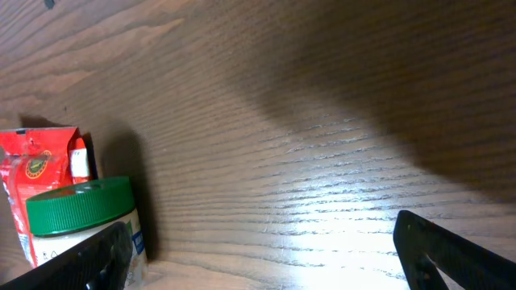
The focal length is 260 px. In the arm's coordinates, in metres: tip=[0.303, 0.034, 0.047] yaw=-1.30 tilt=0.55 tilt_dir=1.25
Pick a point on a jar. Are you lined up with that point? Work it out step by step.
Jar: pixel (81, 213)
Where the gripper would land: (304, 192)
Error right in the picture ≈ -0.133 m
Error up in the picture ≈ -0.021 m
Picture right, in the arm's axes = (cos(yaw), sin(yaw)) = (cos(-1.30), sin(-1.30)) = (0.267, -0.964)
Picture up, in the arm's axes = (-sin(yaw), cos(yaw)) = (0.964, 0.267)
Move = error right × picture right + error up × picture up = -0.133 × (0.267, -0.964) + (-0.021) × (0.964, 0.267) = (-0.056, 0.123) m
New position = tip + move = (0.303, 0.034) + (-0.056, 0.123) = (0.247, 0.157) m
Length of the move = √((-0.056)² + 0.123²) = 0.135 m
Lined up (within 0.02 m)? 0.135 ≥ 0.02, so no
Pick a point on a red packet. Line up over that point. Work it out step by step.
Red packet: pixel (36, 161)
Where the gripper would land: (304, 192)
Error right in the picture ≈ -0.242 m
Error up in the picture ≈ -0.001 m
Picture right, in the arm's axes = (cos(yaw), sin(yaw)) = (cos(-1.30), sin(-1.30)) = (0.267, -0.964)
Picture up, in the arm's axes = (-sin(yaw), cos(yaw)) = (0.964, 0.267)
Move = error right × picture right + error up × picture up = -0.242 × (0.267, -0.964) + (-0.001) × (0.964, 0.267) = (-0.066, 0.233) m
New position = tip + move = (0.303, 0.034) + (-0.066, 0.233) = (0.237, 0.267) m
Length of the move = √((-0.066)² + 0.233²) = 0.242 m
Already lined up (within 0.02 m)? 0.242 ≥ 0.02, so no
